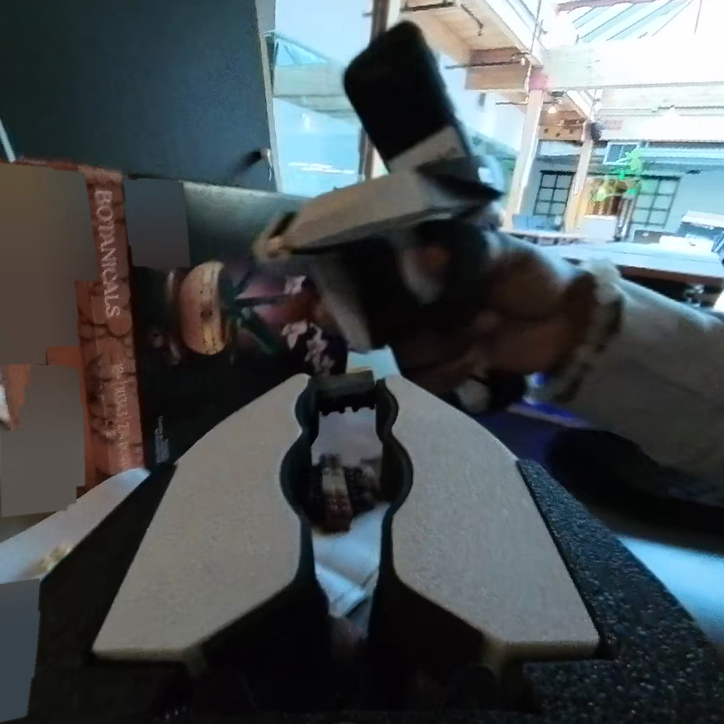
Find the distance between the beige sleeve at (681, 398) and the camera. ~10.2 inches.
How far is the surface at (207, 209) from where the picture was taken? ~12.6 inches.
Could you estimate how far the surface at (355, 425) is from the camera? ~17.7 inches.
Which one is more distant from the lens: the surface at (162, 678) or the surface at (620, 10)? The surface at (620, 10).
Estimate the distance between the camera and the surface at (416, 170). ~7.2 inches.
which one is more distant the surface at (265, 144) or the surface at (294, 581) The surface at (265, 144).
